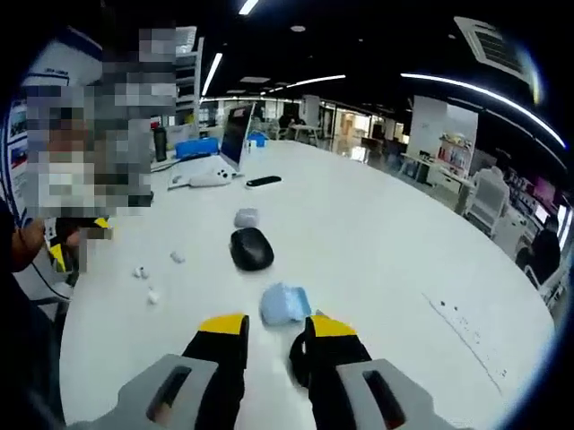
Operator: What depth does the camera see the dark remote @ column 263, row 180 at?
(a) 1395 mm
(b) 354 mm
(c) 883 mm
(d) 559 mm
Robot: d
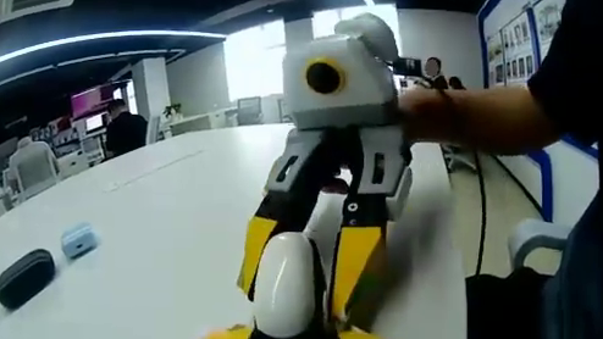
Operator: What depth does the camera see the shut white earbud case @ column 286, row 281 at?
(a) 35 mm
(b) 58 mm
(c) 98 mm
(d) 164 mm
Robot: c
